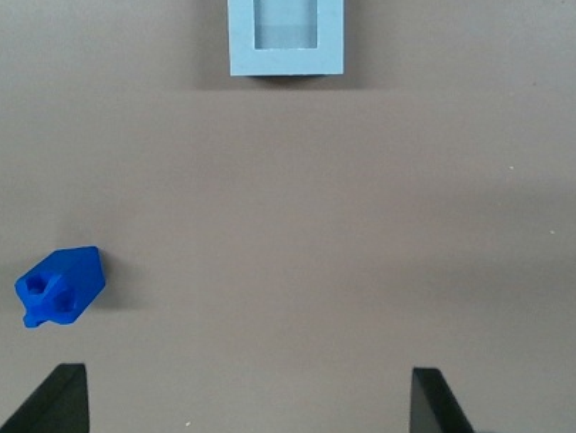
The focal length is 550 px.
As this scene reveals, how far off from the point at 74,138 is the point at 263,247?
212 millimetres

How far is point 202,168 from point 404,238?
0.211m

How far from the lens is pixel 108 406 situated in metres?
0.605

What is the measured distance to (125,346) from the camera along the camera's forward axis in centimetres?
58.6

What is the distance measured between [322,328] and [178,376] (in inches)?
6.37

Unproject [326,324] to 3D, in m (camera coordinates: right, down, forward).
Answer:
(0.040, 0.110, 0.575)

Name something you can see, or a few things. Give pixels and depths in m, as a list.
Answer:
- light-gray plastic cube (283,17): 0.427 m
- small bright-blue plastic block (60,287): 0.484 m

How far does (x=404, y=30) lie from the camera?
0.494 meters

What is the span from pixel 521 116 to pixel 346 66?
0.571ft

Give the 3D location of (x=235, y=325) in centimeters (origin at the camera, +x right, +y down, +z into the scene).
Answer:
(-5.4, 11.2, 57.7)

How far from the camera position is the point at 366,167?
0.529 meters

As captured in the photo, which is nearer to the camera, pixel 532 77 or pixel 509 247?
pixel 532 77

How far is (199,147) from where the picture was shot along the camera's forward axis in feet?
1.728

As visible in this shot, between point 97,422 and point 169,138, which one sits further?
point 97,422

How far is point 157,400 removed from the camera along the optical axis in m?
0.602

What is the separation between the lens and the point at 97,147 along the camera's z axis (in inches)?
20.79

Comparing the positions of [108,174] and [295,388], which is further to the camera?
[295,388]

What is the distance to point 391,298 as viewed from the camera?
566 millimetres
